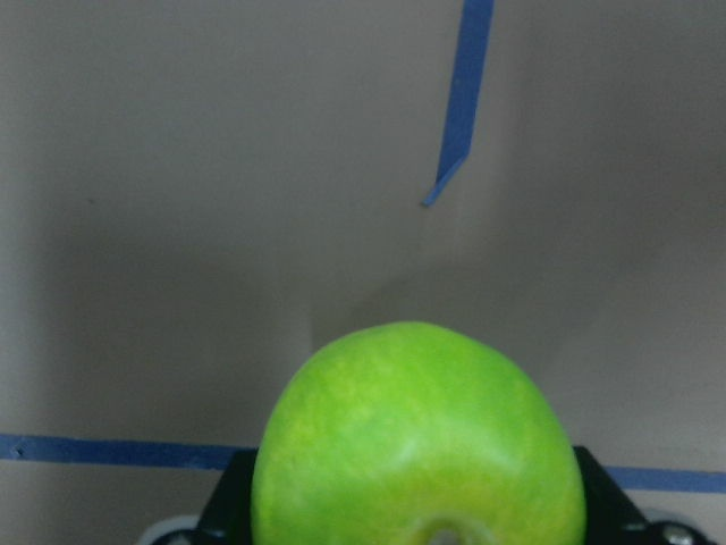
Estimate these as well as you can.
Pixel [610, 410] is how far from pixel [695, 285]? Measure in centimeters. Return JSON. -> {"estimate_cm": 5.6}
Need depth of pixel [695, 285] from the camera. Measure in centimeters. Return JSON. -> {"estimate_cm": 19.5}
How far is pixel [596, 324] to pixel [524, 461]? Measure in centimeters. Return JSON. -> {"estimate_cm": 7.9}
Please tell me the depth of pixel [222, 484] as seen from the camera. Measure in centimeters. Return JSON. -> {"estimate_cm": 12.7}
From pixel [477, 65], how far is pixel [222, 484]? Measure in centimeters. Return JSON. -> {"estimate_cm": 14.5}
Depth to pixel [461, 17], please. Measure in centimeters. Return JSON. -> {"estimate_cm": 16.7}
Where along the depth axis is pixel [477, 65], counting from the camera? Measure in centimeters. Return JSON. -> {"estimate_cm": 17.1}
